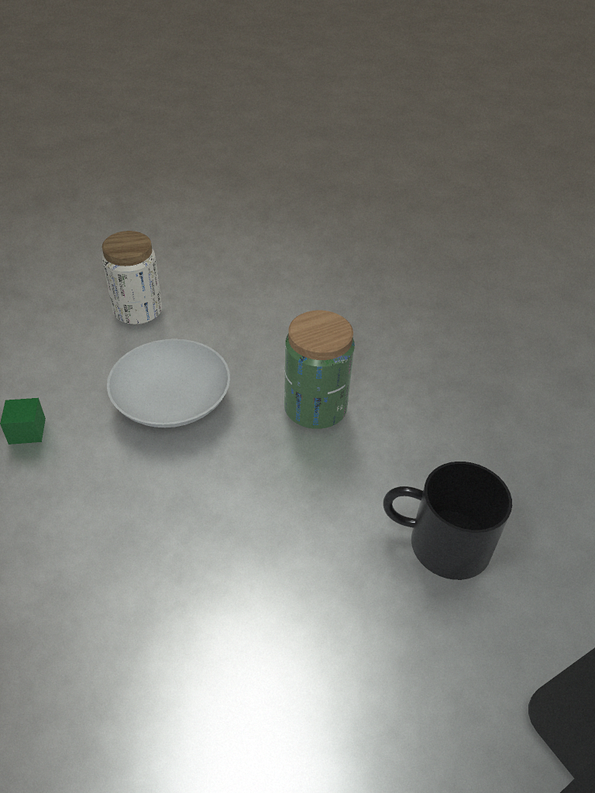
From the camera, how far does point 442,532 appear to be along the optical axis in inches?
26.43

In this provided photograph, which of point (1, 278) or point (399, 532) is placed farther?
point (1, 278)

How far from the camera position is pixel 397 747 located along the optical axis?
1.977 ft

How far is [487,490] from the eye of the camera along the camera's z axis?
721 millimetres

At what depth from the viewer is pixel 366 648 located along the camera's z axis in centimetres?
66.3

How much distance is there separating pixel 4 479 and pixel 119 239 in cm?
34.4

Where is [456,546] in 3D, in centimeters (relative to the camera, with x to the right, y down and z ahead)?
(15.4, 14.5, 67.5)

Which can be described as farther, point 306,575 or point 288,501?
point 288,501

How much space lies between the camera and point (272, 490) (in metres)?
0.79

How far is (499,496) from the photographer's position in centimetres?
70.7

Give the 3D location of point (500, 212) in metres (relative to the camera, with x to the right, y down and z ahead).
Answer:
(0.352, -0.320, 1.217)

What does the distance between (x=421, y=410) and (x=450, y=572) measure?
0.24m

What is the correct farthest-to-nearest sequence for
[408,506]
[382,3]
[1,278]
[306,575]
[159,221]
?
[382,3]
[159,221]
[1,278]
[408,506]
[306,575]

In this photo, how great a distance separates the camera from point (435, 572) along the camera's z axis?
2.360ft

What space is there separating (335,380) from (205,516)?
209 mm

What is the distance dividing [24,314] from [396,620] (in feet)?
2.17

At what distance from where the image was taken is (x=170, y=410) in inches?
33.99
